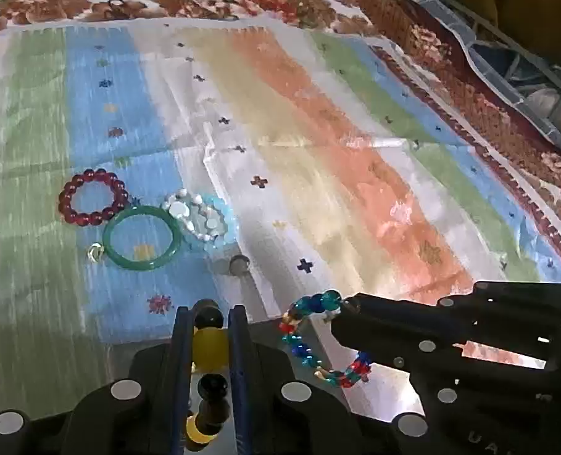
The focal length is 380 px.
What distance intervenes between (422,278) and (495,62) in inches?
40.21

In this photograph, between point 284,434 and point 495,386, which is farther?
point 495,386

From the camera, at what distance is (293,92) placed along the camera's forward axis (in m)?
0.601

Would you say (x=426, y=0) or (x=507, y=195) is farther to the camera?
(x=426, y=0)

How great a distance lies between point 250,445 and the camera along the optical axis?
0.224ft

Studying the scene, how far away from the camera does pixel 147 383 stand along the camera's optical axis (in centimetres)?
7.7

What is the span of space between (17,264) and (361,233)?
0.357 meters

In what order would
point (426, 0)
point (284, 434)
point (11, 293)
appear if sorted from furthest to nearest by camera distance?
point (426, 0)
point (11, 293)
point (284, 434)

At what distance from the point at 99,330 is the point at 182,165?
21.0 centimetres

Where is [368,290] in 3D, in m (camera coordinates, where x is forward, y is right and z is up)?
(0.376, 0.091, -0.063)

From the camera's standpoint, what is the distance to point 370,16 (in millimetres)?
966

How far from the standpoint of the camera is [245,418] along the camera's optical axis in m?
0.073

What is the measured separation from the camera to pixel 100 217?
1.094 feet

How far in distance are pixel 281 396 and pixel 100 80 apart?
52.9 cm

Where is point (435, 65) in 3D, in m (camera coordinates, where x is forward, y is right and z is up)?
(0.989, 0.478, 0.470)

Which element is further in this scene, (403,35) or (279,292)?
(403,35)

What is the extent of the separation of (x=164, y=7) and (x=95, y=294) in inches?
26.35

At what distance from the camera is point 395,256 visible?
426 millimetres

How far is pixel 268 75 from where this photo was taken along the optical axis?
61.1cm

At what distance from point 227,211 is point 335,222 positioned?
0.412ft

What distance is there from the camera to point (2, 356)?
214 millimetres

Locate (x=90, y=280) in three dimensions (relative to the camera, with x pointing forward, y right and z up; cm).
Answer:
(29.1, -16.0, -4.6)

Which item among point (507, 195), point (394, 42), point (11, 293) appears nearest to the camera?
point (11, 293)
